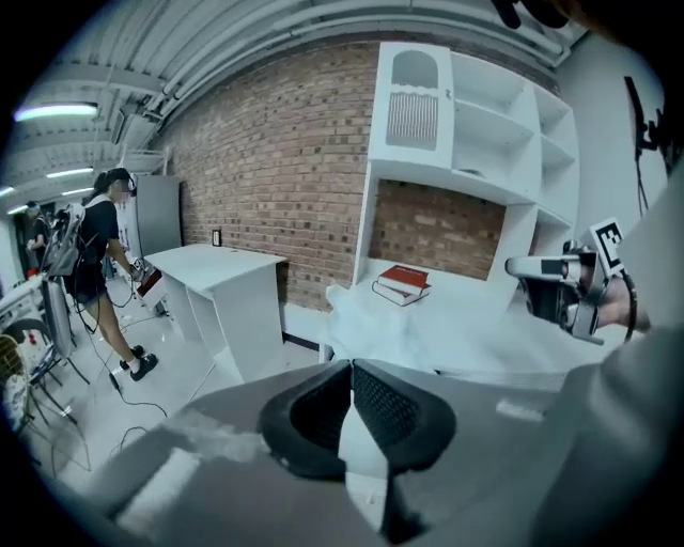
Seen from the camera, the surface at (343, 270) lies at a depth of 1.011 m.
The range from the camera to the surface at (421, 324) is 0.463 m.
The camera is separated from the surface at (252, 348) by 0.896 m.
